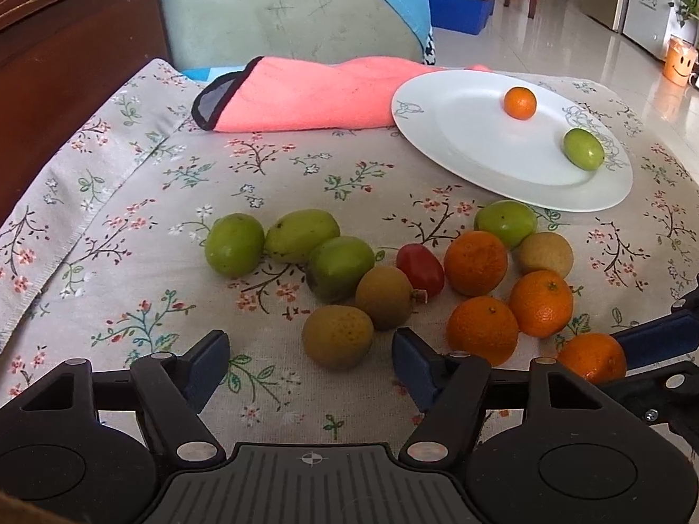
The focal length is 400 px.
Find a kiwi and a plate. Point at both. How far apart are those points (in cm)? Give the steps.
Kiwi: at (384, 295), depth ≈ 16.1 cm
Plate: at (451, 114), depth ≈ 29.9 cm
Offset across the image ≈ 15.2 cm
Depth offset = 29.9 - 16.1 = 13.8 cm
Total distance = √(offset across the image² + depth offset²) = √(15.2² + 13.8²) = 20.5 cm
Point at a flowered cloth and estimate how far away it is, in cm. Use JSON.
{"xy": [97, 269], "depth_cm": 21.5}
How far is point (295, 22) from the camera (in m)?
0.412
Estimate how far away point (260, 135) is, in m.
0.307
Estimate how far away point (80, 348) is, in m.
0.175
